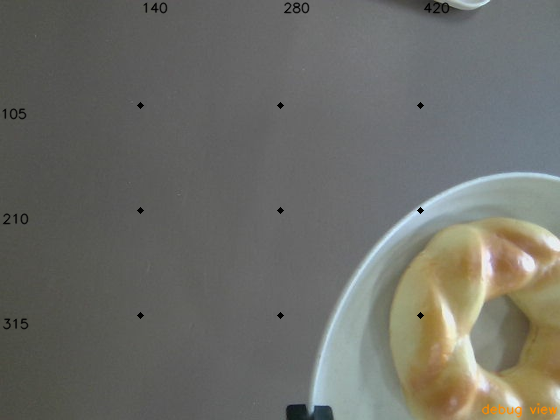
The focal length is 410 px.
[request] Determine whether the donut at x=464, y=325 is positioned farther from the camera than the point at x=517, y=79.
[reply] no
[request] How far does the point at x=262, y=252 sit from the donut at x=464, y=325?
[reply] 171mm
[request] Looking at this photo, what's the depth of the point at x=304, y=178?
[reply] 320mm
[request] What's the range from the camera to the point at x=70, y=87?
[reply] 289mm
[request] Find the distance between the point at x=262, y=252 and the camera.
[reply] 307mm
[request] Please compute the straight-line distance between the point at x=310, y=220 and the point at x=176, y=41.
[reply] 169mm
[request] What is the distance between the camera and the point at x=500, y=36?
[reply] 370mm
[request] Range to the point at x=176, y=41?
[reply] 307mm
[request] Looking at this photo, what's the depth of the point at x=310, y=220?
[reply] 318mm
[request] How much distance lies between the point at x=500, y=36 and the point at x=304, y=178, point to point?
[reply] 232mm
